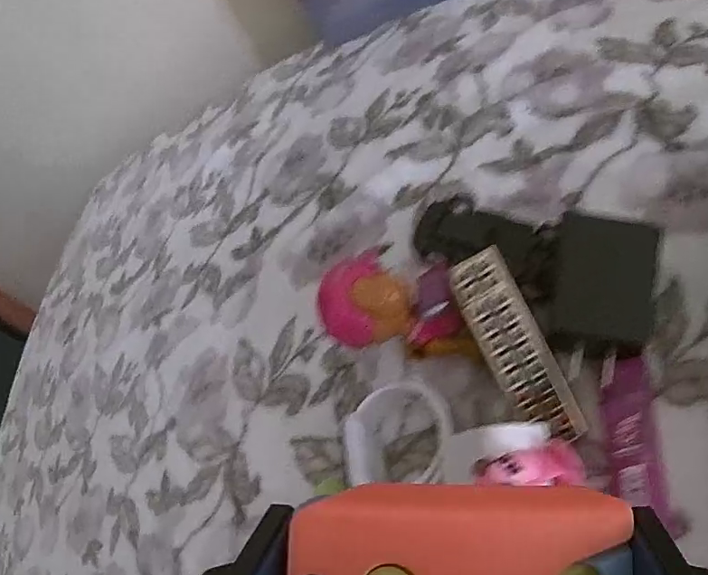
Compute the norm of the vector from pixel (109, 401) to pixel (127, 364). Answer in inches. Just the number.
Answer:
1.4
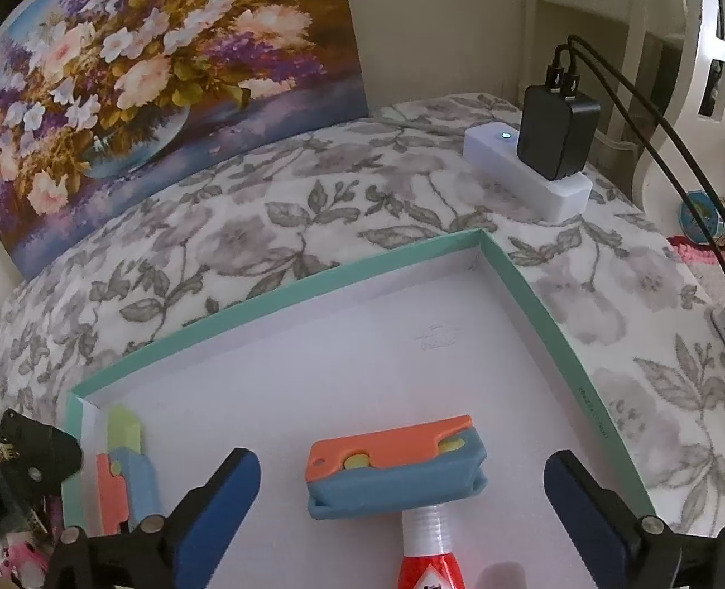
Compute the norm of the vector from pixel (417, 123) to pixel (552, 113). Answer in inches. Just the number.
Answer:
7.6
